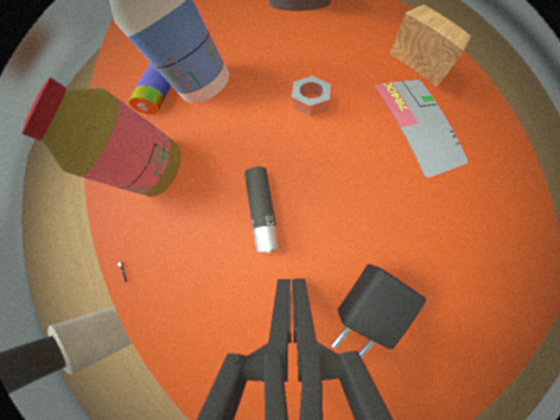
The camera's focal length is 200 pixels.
In this image, how far are the gripper's fingertips from the battery at (x=150, y=91)?
Options: 7.6 inches | 4.0 inches
=> 7.6 inches
Between the bottle at (x=102, y=139) and the charger, which lies closer to the gripper fingers?
Options: the charger | the bottle
=> the charger
From where the fingers are now, what move reaches the bottle at (x=177, y=46)? Give all three directions.
Options: 2.8 inches to the left, then 6.0 inches down, then 0.9 inches forward | 2.8 inches to the right, then 6.0 inches up, then 0.9 inches forward | 2.8 inches to the right, then 6.0 inches down, then 0.9 inches forward | 2.8 inches to the left, then 6.0 inches up, then 0.9 inches forward
=> 2.8 inches to the left, then 6.0 inches up, then 0.9 inches forward
the move, not forward, that aims the claw at the nut?
Options: 0.6 inches to the right, then 4.8 inches up | 0.6 inches to the right, then 4.8 inches down
=> 0.6 inches to the right, then 4.8 inches up
